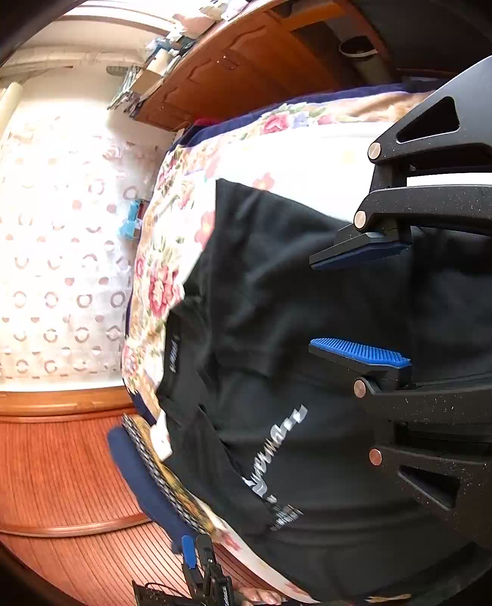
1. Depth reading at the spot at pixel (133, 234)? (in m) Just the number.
1.567
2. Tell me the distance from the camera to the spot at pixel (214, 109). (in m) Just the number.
1.164
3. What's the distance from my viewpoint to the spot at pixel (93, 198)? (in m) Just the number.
1.345
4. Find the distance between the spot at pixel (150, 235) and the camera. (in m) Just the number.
1.123
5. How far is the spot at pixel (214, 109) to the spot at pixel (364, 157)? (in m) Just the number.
1.594
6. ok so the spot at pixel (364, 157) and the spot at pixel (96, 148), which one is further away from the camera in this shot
spot at pixel (96, 148)
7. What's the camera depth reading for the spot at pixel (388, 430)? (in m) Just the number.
0.065
